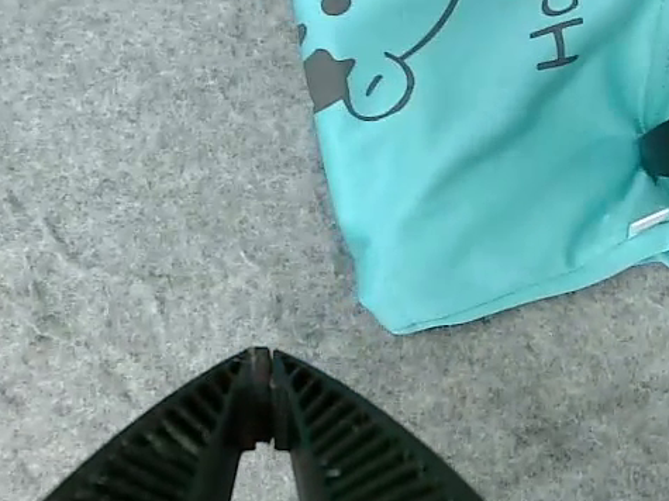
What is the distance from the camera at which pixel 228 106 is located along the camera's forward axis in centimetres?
26.4

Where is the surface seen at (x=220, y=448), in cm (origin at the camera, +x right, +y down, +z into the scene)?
(-1.8, 3.2, 10.2)

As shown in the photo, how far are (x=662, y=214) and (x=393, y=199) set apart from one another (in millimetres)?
113

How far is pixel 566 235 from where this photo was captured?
0.894 ft

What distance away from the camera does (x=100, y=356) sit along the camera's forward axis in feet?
0.858

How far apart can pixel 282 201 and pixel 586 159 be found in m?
0.126

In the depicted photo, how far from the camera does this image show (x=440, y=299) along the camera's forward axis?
267 mm

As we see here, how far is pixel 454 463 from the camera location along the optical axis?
0.901 feet

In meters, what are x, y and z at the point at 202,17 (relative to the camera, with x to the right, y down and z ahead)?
(-0.054, -0.096, 0.262)

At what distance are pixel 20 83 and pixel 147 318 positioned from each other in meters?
0.110

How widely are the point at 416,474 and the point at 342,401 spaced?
22mm

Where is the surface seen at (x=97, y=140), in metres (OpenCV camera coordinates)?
(-0.098, -0.046, 0.261)

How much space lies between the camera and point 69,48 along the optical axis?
260mm

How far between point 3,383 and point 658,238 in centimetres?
27.9

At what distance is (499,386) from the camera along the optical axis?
27.6cm

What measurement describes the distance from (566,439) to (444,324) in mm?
73

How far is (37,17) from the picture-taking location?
0.849ft

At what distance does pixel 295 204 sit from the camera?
0.875ft
